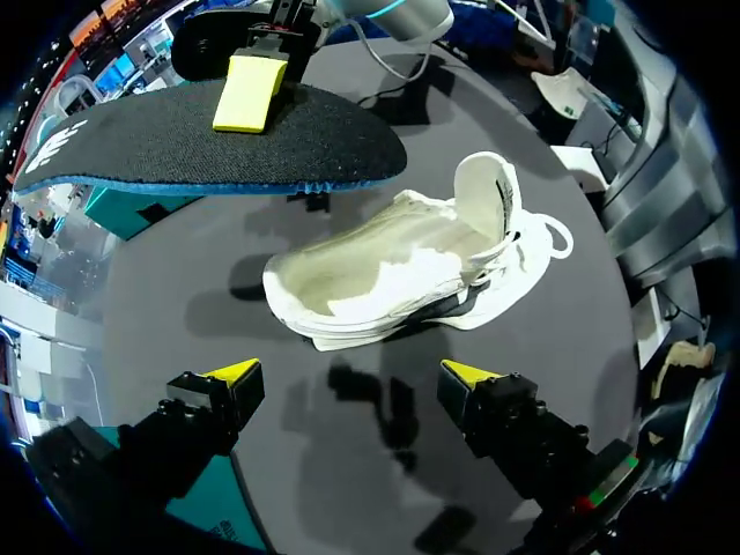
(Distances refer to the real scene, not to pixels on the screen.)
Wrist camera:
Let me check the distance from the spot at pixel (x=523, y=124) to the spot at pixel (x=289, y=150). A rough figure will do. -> about 50 cm
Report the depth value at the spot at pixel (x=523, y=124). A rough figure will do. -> about 34 cm
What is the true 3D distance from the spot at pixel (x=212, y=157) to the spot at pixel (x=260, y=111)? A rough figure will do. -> about 3 cm
